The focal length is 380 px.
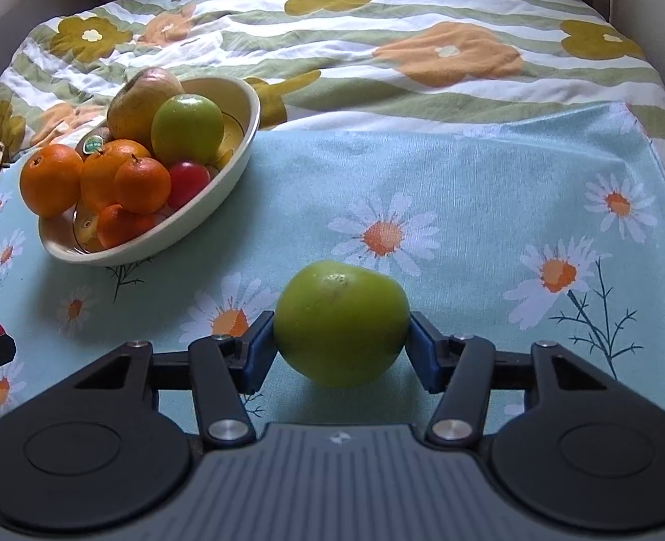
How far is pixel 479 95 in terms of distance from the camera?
523mm

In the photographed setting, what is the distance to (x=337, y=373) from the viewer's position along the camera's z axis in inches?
4.92

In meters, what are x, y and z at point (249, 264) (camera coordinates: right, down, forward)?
(-0.047, -0.003, 0.215)

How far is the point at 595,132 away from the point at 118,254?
33.1 centimetres

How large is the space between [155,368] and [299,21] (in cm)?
95.2

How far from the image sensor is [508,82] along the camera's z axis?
0.528 metres

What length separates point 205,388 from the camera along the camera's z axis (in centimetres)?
7.5

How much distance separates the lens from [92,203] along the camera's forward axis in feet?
0.738

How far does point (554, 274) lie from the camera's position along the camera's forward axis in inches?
6.84

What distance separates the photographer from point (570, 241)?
0.181m

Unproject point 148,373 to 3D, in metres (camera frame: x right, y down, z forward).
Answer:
(-0.042, 0.024, 0.078)

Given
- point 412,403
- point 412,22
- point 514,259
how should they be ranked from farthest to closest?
point 412,22, point 514,259, point 412,403

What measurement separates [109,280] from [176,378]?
0.179m

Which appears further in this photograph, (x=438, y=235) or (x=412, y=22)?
(x=412, y=22)

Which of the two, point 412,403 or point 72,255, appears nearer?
point 412,403

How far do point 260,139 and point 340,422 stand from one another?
21.1cm

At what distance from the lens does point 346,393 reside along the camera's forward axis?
16.7cm

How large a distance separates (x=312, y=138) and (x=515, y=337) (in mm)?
192

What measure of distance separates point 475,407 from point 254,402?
129 mm

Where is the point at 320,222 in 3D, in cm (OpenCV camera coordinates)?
(-0.7, -2.8, 22.1)

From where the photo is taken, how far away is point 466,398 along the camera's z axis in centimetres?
7.0

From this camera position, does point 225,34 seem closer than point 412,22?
No

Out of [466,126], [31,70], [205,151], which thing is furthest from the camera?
[31,70]
